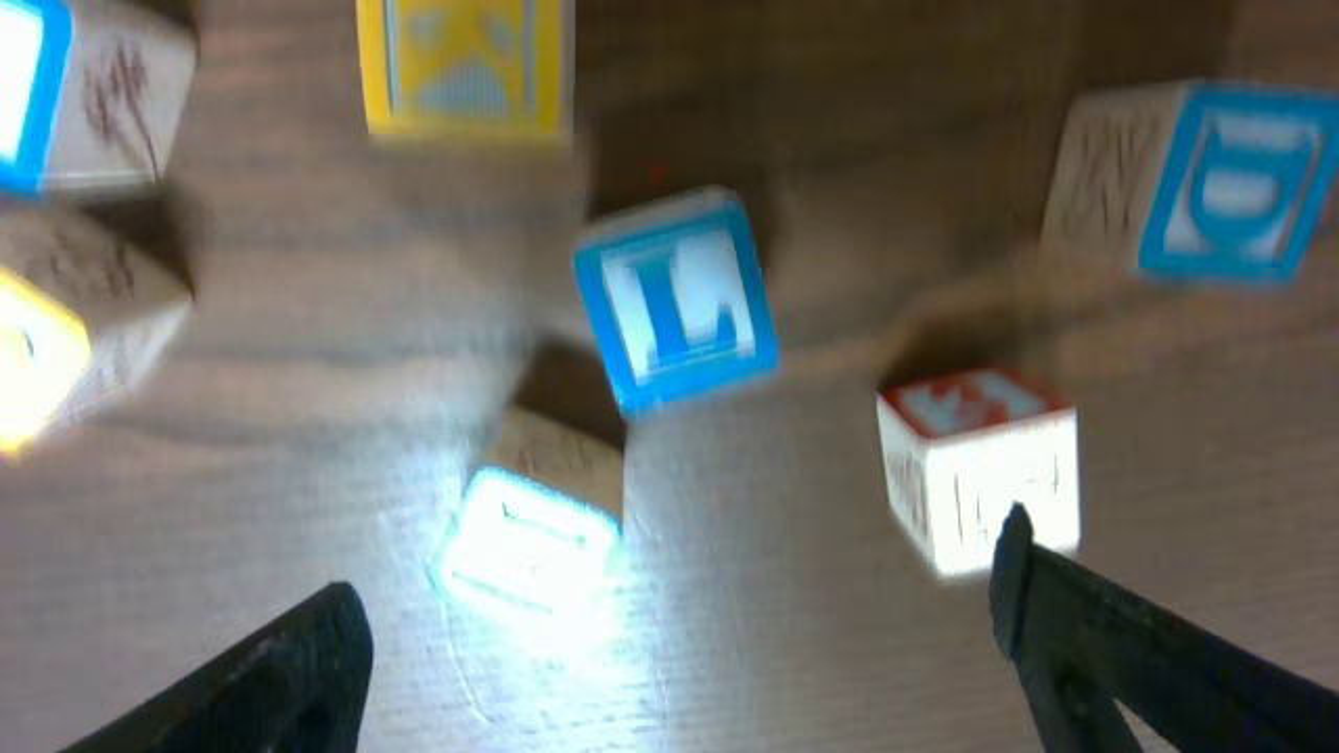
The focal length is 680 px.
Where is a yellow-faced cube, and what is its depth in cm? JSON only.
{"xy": [467, 59], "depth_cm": 10.2}
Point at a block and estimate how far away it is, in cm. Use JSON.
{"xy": [666, 258], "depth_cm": 11.3}
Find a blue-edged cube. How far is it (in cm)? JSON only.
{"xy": [532, 542], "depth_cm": 12.9}
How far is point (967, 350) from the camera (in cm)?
15.4
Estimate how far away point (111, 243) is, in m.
0.132
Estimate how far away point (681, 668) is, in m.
0.178
